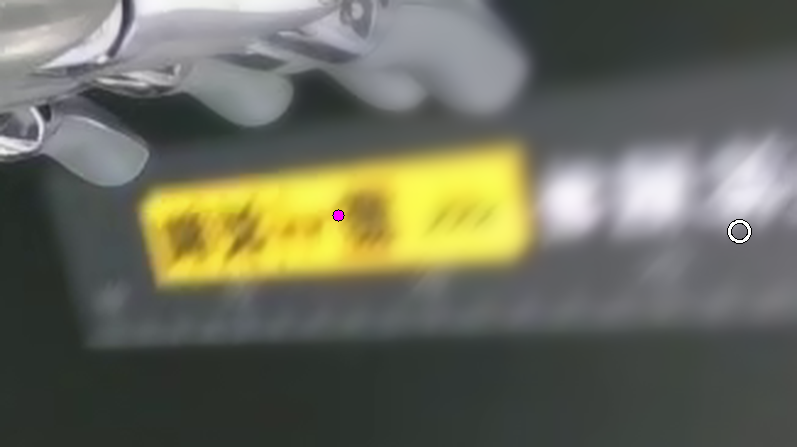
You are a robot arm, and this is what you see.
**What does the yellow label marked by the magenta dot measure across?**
25mm

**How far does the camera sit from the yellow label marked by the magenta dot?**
237mm

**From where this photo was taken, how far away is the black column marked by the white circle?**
200mm

